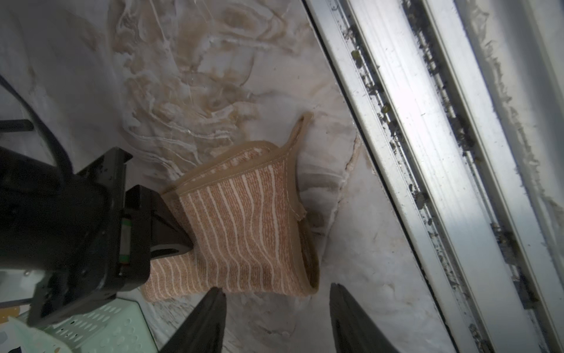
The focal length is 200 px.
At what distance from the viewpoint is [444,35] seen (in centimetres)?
10.1

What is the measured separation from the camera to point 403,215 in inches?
5.08

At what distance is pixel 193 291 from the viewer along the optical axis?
0.21 metres

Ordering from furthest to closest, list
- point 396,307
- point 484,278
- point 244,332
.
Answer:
point 244,332 → point 396,307 → point 484,278

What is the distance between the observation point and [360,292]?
15.4 centimetres

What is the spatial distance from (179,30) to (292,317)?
0.25 meters

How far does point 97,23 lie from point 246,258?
249mm

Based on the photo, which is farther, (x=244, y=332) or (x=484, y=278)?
(x=244, y=332)

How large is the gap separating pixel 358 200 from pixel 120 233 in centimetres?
15.3

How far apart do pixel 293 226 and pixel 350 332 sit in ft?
0.26

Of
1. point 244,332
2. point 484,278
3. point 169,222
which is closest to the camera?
point 484,278

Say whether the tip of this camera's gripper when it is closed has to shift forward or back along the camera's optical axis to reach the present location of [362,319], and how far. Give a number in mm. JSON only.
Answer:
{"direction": "back", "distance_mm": 26}

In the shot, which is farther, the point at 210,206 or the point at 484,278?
the point at 210,206

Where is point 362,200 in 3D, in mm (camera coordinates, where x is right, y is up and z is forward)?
(57, -13, 136)

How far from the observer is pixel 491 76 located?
98mm

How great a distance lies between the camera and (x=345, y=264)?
0.15 meters

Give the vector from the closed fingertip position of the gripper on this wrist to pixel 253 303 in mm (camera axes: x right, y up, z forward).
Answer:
(-26, -67, 106)

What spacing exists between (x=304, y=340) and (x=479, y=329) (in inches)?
5.25

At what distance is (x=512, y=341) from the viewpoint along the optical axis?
0.12m

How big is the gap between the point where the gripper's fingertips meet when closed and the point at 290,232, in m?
0.05

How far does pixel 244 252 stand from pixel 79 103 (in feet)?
0.82

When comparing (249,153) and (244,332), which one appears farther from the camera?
(244,332)

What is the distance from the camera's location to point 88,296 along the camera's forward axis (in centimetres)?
10.2

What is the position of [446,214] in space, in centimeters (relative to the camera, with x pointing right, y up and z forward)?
(10.2, -1.9, 12.0)

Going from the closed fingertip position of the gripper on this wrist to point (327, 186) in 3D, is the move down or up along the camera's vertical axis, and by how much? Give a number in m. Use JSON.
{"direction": "up", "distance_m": 0.046}

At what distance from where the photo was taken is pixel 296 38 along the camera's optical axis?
12.6 cm

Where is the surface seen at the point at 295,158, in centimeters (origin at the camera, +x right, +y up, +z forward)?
(1.2, 1.4, 14.6)
